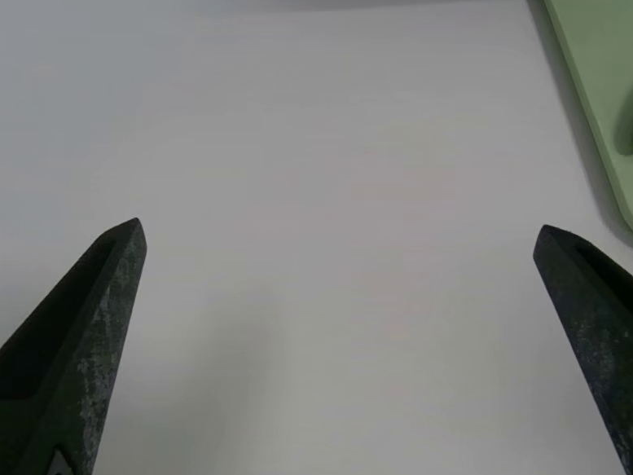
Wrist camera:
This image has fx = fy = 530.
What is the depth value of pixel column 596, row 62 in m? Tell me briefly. Depth: 0.37 m.
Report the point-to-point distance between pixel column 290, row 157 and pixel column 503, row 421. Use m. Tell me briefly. roughly 0.19 m
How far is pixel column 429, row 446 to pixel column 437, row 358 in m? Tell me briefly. I'd say 0.05 m.
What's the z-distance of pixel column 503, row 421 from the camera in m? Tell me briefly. About 0.26 m from the camera.
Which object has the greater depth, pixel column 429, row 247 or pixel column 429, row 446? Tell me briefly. Pixel column 429, row 247 sits farther back.
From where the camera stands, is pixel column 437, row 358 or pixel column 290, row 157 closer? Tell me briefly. pixel column 437, row 358
